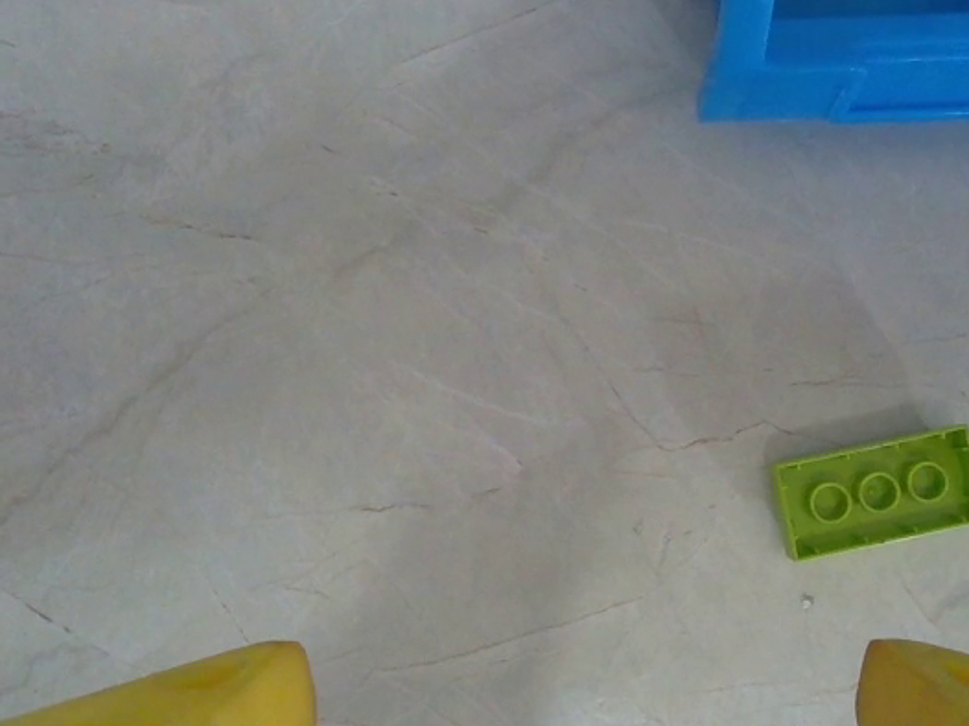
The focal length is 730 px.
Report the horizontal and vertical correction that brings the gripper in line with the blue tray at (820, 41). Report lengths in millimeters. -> I'd say 64 millimeters to the right and 76 millimeters up.
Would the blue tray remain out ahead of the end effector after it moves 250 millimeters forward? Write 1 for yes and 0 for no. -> 0
